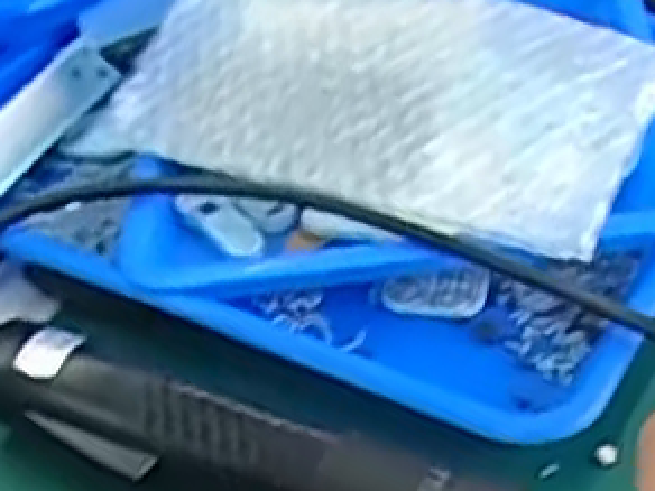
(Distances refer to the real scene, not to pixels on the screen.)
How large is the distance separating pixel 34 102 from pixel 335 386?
0.868ft

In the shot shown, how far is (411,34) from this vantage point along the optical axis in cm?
54.4

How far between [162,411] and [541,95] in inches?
7.68

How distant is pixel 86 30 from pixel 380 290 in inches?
8.67

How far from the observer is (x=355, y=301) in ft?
1.680

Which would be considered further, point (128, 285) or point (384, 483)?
point (128, 285)

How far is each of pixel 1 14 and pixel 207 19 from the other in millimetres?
87

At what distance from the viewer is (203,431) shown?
434 millimetres

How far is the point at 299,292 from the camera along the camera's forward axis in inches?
20.17

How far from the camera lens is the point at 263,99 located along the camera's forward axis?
538mm

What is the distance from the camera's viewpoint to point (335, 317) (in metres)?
0.509

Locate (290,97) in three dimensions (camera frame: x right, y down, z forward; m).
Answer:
(-0.015, -0.061, 0.538)

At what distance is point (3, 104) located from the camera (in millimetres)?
646

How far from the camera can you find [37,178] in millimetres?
600

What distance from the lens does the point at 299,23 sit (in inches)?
22.15

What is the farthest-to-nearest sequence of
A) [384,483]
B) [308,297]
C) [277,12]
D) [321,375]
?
[277,12]
[308,297]
[321,375]
[384,483]

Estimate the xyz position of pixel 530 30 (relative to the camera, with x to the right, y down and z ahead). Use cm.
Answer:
(8.5, -9.0, 54.4)

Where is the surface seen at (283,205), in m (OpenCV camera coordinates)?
(-0.018, -0.016, 0.528)

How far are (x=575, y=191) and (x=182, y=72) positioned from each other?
0.181 m

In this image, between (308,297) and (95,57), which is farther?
(95,57)

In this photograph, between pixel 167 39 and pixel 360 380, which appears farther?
pixel 167 39

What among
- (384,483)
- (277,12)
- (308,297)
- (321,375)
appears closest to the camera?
(384,483)

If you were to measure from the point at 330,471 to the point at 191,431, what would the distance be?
50 mm
